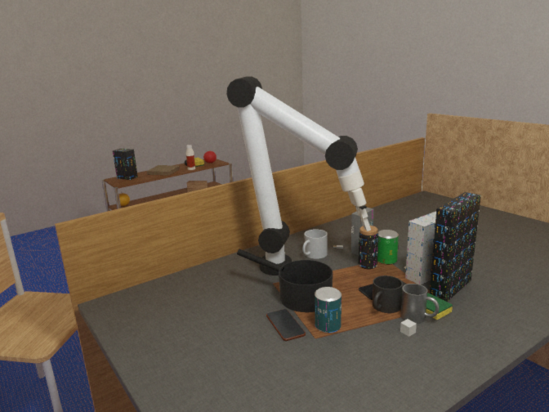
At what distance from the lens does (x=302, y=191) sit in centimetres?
199.6

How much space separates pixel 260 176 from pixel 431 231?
0.583 meters

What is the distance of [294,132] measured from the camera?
1.464 meters

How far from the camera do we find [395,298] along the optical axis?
136.5 centimetres

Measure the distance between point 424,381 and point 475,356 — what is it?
0.180 m

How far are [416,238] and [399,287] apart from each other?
0.212 meters

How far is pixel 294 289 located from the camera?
137.8 centimetres

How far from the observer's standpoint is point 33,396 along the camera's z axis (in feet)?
6.711

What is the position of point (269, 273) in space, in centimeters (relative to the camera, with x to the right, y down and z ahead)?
(-1.9, 24.1, 162.8)

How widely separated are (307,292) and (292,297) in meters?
0.056

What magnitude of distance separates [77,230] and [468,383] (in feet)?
3.945

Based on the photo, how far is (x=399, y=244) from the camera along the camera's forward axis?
6.049ft

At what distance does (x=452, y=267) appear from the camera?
1.399 meters

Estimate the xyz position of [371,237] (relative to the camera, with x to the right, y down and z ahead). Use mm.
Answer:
(335, 109, 1599)

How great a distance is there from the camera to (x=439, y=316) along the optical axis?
52.74 inches

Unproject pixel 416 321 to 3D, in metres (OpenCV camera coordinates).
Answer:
(0.404, 0.330, 1.323)

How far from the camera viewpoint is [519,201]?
6.787 ft

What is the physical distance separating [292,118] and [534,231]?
3.823ft
